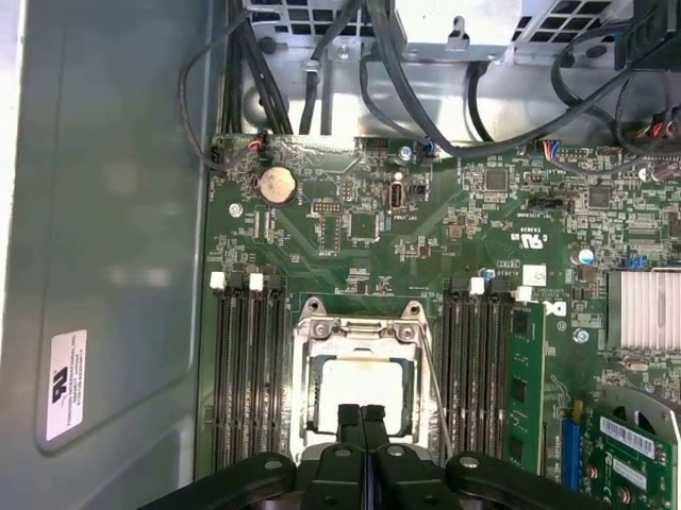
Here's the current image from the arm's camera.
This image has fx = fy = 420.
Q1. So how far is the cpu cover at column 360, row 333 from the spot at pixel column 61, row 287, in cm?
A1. 14.5 cm

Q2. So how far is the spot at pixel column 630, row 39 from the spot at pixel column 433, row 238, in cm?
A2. 12.6 cm

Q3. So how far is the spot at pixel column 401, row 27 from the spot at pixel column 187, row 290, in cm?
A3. 16.0 cm

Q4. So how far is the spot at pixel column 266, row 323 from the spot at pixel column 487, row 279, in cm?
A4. 12.2 cm

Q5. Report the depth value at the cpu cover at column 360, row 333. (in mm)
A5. 229 mm

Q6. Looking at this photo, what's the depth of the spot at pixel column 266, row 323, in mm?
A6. 234 mm

